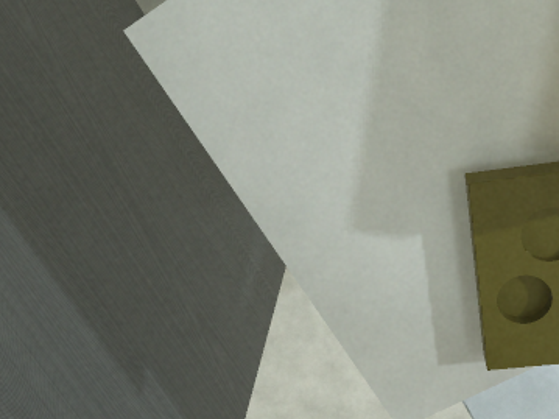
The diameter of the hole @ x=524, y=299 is 0.033 m.
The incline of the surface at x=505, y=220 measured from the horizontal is 0 degrees.
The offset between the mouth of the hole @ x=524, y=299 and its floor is 0.009 m.
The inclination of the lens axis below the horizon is 68 degrees.
